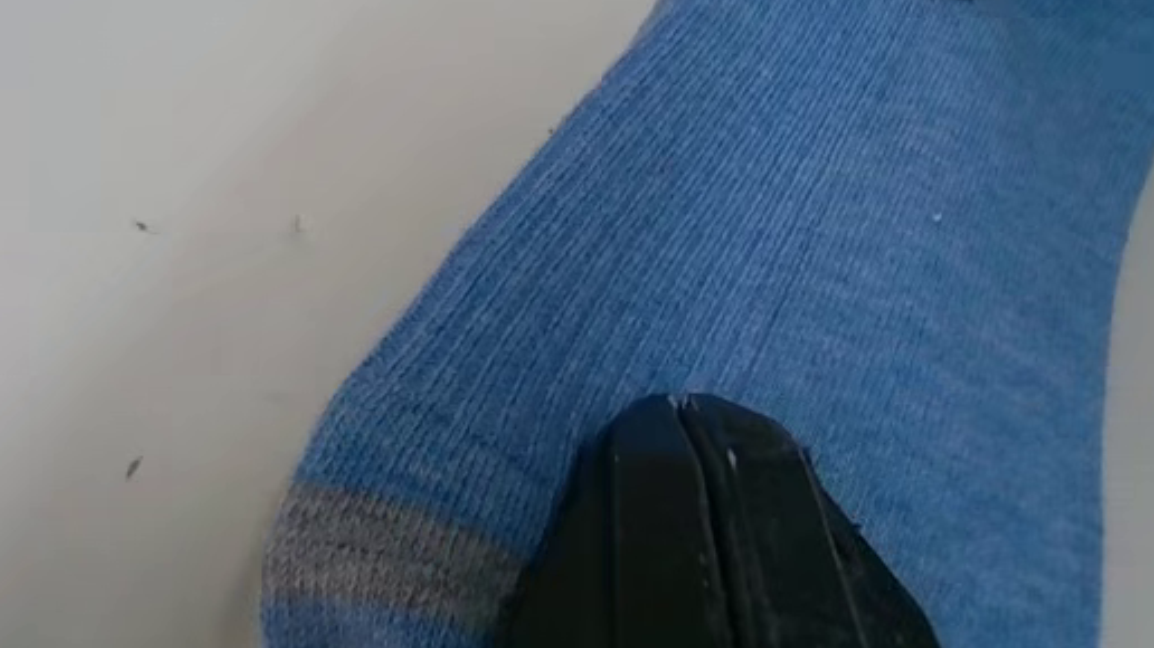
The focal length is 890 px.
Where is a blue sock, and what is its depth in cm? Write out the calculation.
Pixel: (837, 204)
Endpoints: (430, 286), (1098, 435)
Span in pixels = sqrt((1098 - 430)^2 + (435 - 286)^2) = 684 px
True span ≈ 8.3 cm
Depth = focal length * true span / span in pixels = 890 * 8.3 / 684 = 10.8 cm
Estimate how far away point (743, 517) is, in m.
0.068
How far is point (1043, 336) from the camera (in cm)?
11.0
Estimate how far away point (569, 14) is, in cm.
13.4
